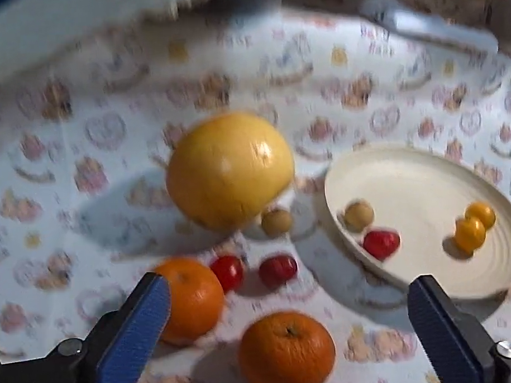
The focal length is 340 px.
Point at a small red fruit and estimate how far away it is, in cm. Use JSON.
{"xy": [379, 243], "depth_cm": 23.7}
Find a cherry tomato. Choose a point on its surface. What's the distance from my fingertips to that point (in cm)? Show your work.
Where the fingertips would meet: at (285, 273), depth ≈ 13.1 cm
Cherry tomato: at (227, 268), depth ≈ 21.2 cm
Ahead = object depth - fingertip depth = 21.2 - 13.1 = 8.1 cm
Right of the fingertips ≈ -3.7 cm
Down from the fingertips ≈ 1.9 cm
Distance = √(ahead² + right² + down²) = √(8.1² + (-3.7)² + 1.9²) = 9.1 cm
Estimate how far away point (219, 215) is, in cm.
22.0
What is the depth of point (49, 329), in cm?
16.7
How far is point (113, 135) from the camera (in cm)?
26.0
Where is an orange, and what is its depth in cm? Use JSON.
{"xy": [286, 352], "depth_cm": 15.0}
